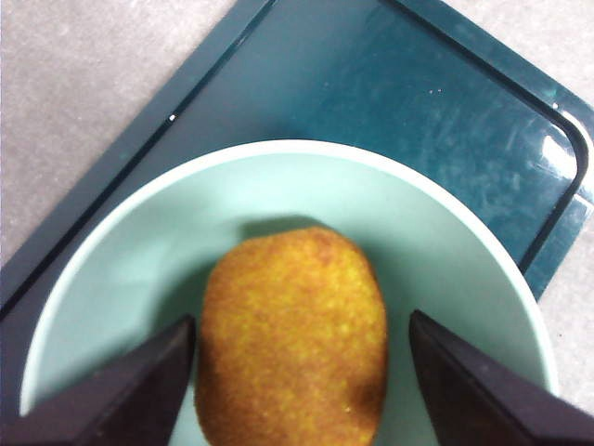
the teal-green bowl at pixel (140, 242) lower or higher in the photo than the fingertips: higher
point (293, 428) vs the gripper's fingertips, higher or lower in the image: lower
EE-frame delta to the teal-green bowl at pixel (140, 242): left by 0.044 m, up by 0.027 m and back by 0.002 m
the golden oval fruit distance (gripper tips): 0.017 m
